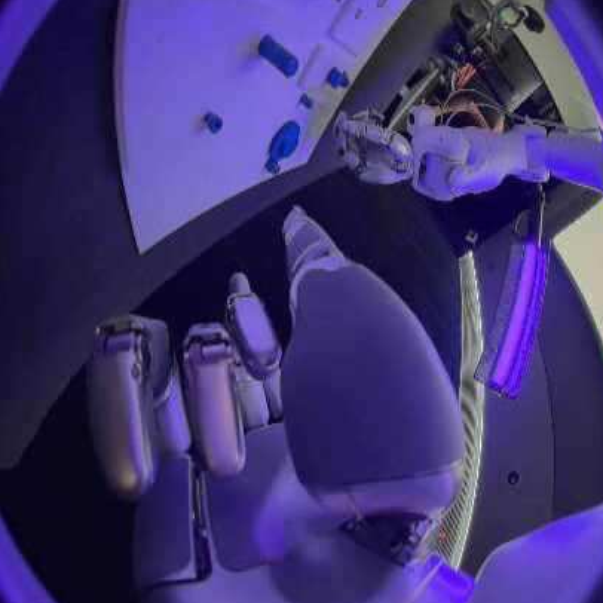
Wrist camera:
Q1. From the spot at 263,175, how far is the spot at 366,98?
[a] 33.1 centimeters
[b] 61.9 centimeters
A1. a

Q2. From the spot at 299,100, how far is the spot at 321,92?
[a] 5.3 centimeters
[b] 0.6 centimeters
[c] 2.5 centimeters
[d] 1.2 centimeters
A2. a

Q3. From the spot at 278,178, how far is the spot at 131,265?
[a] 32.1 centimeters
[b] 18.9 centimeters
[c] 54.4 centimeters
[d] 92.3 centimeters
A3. a

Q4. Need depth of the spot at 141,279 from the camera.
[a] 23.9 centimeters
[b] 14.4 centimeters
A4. a

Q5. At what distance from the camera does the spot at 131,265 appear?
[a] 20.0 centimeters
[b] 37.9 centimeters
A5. a

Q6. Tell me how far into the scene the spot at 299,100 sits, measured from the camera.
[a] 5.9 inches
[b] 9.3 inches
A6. b

